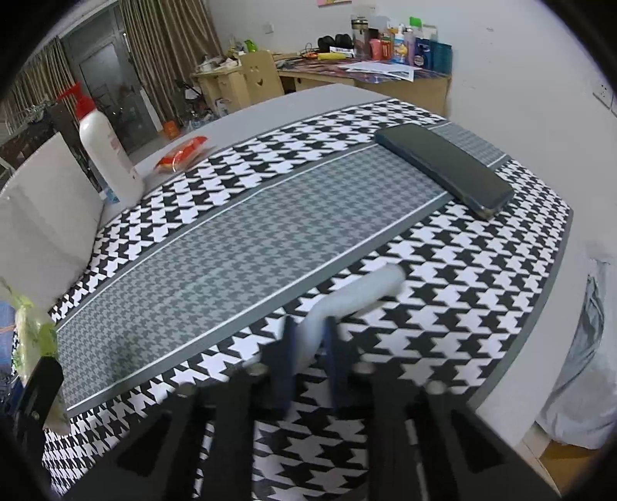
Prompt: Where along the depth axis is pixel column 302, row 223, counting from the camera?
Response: Pixel column 302, row 223 sits about 18.2 cm away.

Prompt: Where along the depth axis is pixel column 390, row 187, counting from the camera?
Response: Pixel column 390, row 187 sits about 19.6 cm away.

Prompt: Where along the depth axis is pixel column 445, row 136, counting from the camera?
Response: Pixel column 445, row 136 sits about 25.4 cm away.

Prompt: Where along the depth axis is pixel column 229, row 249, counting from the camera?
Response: Pixel column 229, row 249 sits about 17.7 cm away.

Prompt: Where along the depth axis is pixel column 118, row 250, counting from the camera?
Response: Pixel column 118, row 250 sits about 20.2 cm away.

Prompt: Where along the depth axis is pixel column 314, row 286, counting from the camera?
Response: Pixel column 314, row 286 sits about 15.1 cm away.

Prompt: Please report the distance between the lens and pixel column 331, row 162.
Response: Approximately 22.8 cm.

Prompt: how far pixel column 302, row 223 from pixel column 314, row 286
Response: Best guess: 5.6 cm.

